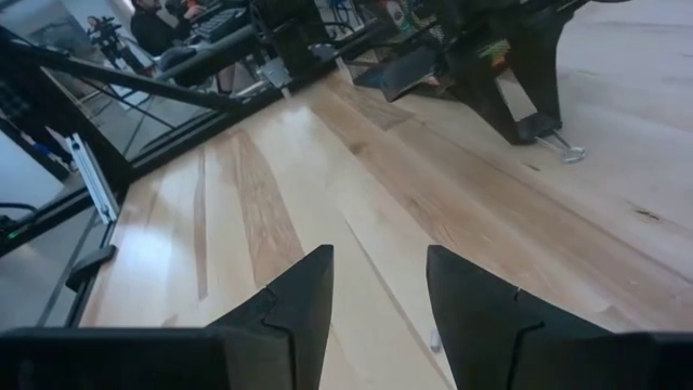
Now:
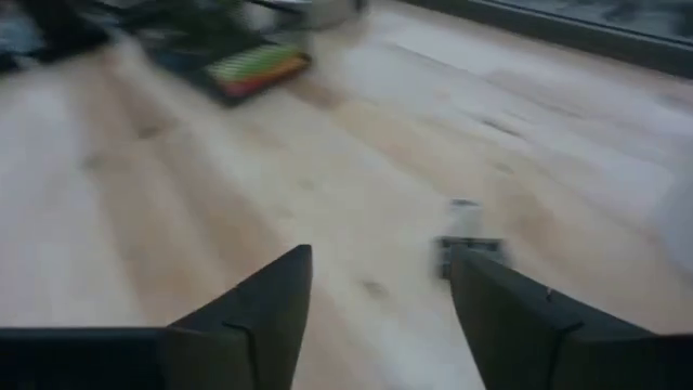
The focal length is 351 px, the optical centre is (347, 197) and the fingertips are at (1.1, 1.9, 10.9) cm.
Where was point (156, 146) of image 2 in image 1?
[400, 133]
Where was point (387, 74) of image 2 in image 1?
[605, 49]
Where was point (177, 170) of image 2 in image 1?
[423, 147]
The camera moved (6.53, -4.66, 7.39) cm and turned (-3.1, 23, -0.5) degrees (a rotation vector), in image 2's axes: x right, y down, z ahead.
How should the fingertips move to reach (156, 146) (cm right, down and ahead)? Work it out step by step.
In image 1: (400, 133)
Lens distortion: small
Without the rotation = (400, 133) rotated by (3.1, -23, 0.5) degrees = (257, 111)
Disparity in x = 257 - 156 = 101 px
Pixels from centre = 257 - 347 = -90 px
Depth = (focal length * move right - pixels from centre * move ahead) / disparity = (351 * 6.53 - (-90) * 7.39) / 101 = (2292.03 - (-665.1)) / 101 = 2957.13 / 101 = 29.3 cm
Right of the camera: about -16.1 cm
Down from the camera: about -4.3 cm
From the fingertips = (right, down, depth) - fingertips = (-16.1, -4.3, 29.3) - (1.1, 1.9, 10.9) = (-17.2, -6.2, 18.4) cm
Between the fingers? no
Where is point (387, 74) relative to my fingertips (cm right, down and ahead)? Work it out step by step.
In image 1: (605, 49)
Lens distortion: too large to triangulate
Estimated depth: about 32.9 cm
Right of the camera = (x - centre x) * depth / focal length = (387 - 347) * 32.9 / 351 = 3.7 cm
Down from the camera = (y - centre y) * depth / focal length = (74 - 197) * 32.9 / 351 = -11.5 cm
From the fingertips = (right, down, depth) - fingertips = (3.7, -11.5, 32.9) - (1.1, 1.9, 10.9) = (2.6, -13.4, 22.0) cm
Between the fingers? no
